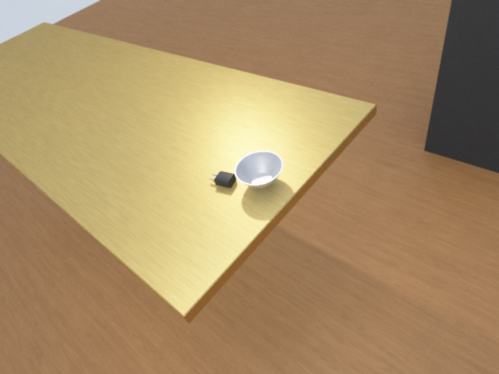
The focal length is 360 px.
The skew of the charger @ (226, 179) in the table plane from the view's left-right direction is 26 degrees.
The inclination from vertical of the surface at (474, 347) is 90 degrees.
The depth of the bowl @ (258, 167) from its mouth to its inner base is 37 millimetres.
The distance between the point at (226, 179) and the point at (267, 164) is 92 millimetres.
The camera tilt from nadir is 45 degrees.
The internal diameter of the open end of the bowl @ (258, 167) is 94 millimetres.
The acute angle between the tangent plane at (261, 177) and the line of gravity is 89 degrees.
